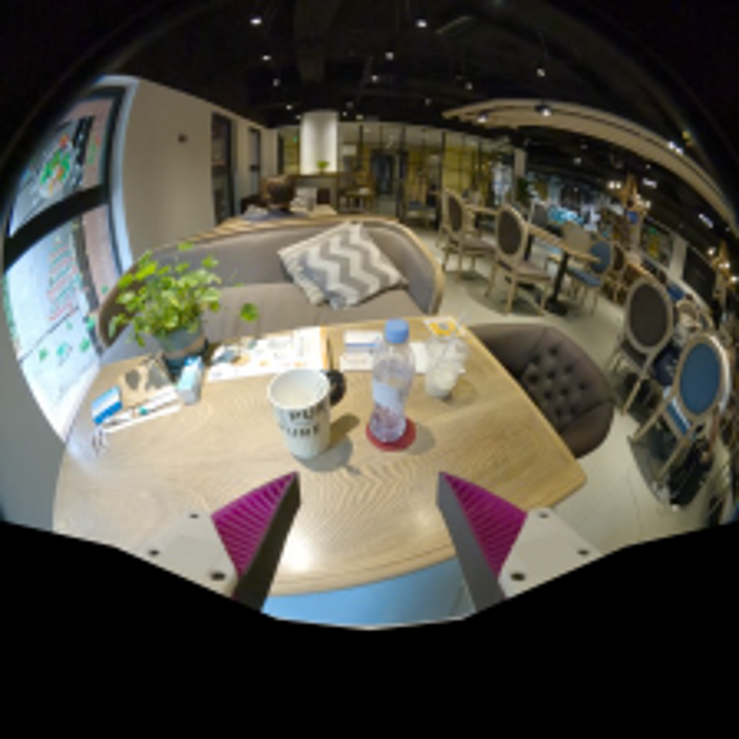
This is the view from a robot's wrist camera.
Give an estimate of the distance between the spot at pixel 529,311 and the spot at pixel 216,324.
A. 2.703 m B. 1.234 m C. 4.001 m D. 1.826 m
A. 2.703 m
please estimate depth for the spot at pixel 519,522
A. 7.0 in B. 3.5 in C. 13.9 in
B. 3.5 in
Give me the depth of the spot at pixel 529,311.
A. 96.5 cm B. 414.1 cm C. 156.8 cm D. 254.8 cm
D. 254.8 cm
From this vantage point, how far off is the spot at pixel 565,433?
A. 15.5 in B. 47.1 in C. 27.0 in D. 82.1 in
C. 27.0 in
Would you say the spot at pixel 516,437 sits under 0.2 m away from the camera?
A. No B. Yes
A. No
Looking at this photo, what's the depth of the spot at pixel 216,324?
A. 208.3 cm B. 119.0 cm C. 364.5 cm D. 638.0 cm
B. 119.0 cm
